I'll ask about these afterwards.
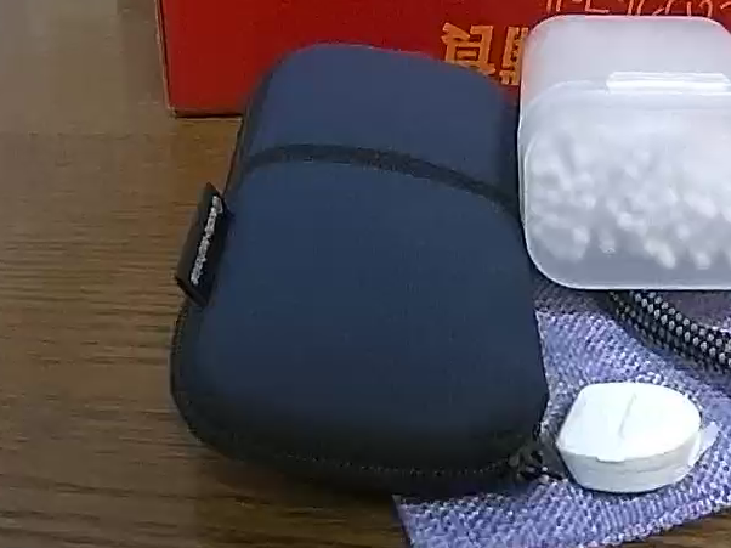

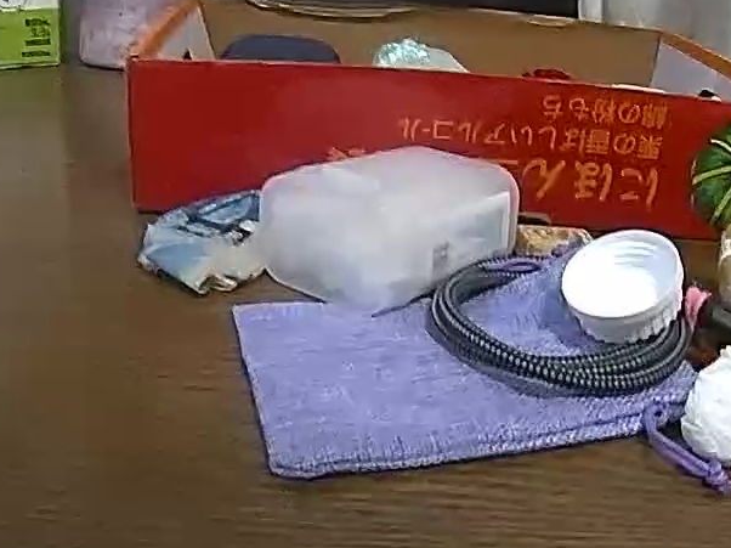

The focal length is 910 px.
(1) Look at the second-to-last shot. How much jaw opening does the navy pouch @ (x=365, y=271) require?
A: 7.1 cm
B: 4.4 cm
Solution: A
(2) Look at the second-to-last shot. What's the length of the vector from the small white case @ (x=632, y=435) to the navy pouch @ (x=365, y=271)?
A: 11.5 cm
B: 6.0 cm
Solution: B
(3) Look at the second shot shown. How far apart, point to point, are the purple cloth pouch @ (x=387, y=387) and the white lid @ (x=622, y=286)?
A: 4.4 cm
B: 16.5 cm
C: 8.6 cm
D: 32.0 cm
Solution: C
